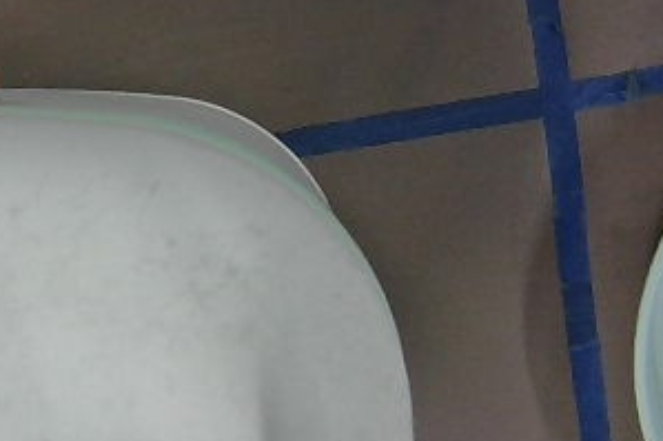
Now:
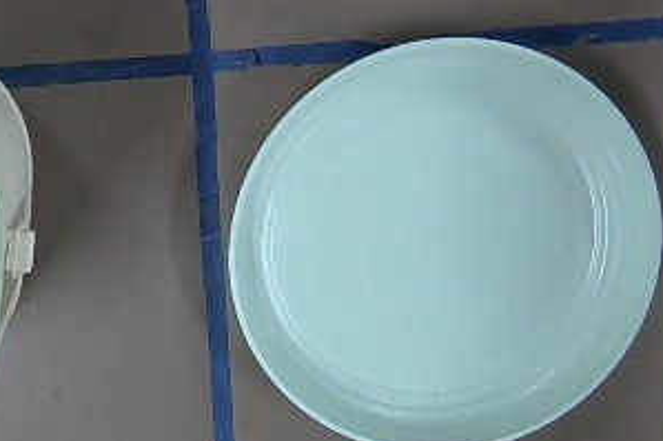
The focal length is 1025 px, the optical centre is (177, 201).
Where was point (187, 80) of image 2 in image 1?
[537, 126]
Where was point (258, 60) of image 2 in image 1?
[640, 88]
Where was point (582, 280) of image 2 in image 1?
out of view
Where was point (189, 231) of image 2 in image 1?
[551, 340]
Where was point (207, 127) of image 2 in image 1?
[570, 190]
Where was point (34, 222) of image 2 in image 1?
hidden
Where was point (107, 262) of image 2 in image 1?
[434, 392]
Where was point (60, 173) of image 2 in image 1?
hidden
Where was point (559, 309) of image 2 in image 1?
out of view
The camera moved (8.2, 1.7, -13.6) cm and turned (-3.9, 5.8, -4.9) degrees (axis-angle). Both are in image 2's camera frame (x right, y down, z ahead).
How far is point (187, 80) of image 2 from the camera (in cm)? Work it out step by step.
Same point in image 1: (537, 126)
Lens distortion: small
With the camera's turn undone = (537, 126) rotated by (3.9, -5.8, 4.9) degrees = (434, 85)
Disparity in x = 434 - 187 = 247 px
Pixels from centre = 434 - 177 = 257 px
Depth = (focal length × move right - pixels from centre × move ahead) / disparity = (1025 × 8.2 - 257 × (-13.6)) / 247 = (8405 - (-3495.2)) / 247 = 11900.2 / 247 = 48.2 cm
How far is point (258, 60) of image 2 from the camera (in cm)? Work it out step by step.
Same point in image 1: (640, 88)
Lens distortion: small
With the camera's turn undone = (640, 88) rotated by (3.9, -5.8, 4.9) degrees = (534, 57)
Disparity in x = 534 - 258 = 276 px
Pixels from centre = 534 - 177 = 357 px
Depth = (focal length × move right - pixels from centre × move ahead) / disparity = (1025 × 8.2 - 357 × (-13.6)) / 276 = (8405 - (-4855.2)) / 276 = 13260.2 / 276 = 48.0 cm
